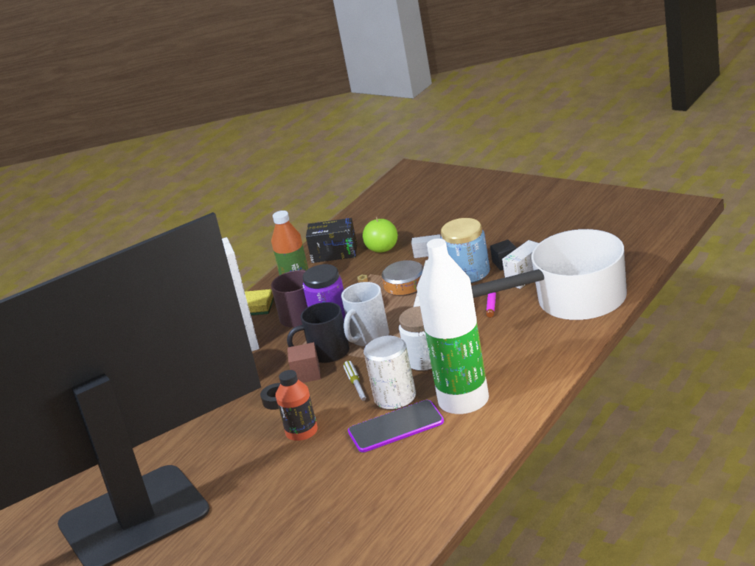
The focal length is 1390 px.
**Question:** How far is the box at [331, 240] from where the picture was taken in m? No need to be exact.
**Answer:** About 2.9 meters

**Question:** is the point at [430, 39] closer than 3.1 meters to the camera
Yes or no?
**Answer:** No

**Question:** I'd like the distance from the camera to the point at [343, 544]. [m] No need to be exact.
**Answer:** About 2.1 meters

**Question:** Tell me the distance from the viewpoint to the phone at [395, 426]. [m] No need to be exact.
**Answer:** About 2.4 meters

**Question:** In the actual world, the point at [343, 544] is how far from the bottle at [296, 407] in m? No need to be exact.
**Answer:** About 0.3 meters

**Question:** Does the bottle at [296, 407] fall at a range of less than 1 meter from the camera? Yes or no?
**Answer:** No

